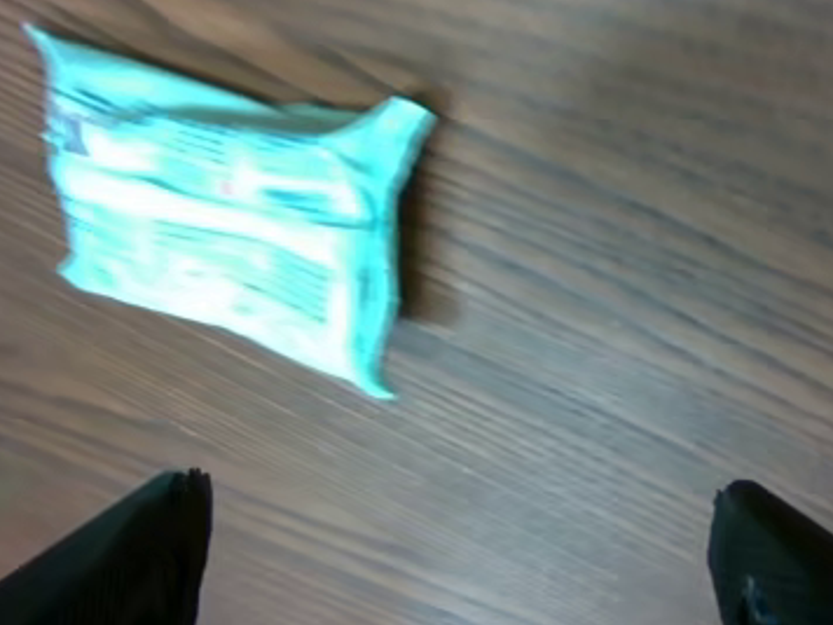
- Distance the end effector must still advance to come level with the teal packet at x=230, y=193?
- About 111 mm.
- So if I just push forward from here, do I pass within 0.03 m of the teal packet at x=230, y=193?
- No.
